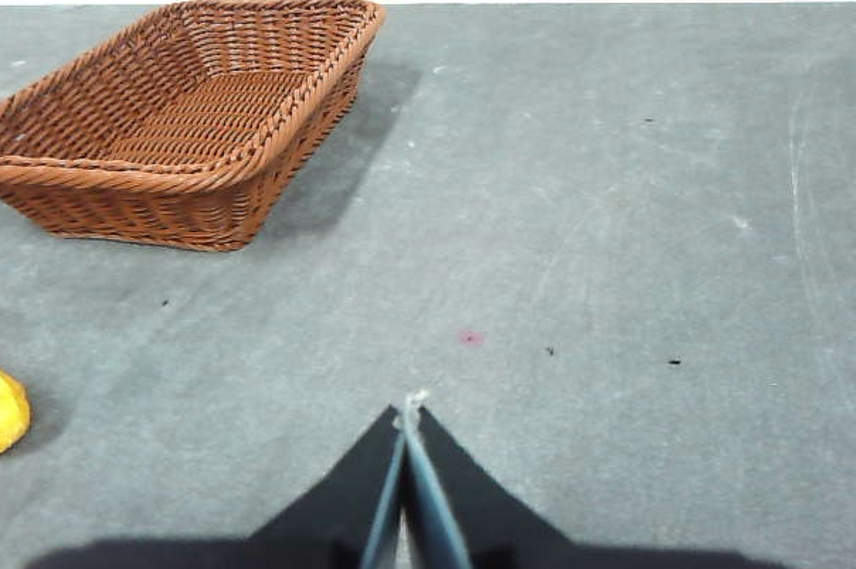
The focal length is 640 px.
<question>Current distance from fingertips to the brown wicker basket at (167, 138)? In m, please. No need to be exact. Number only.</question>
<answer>0.40</answer>
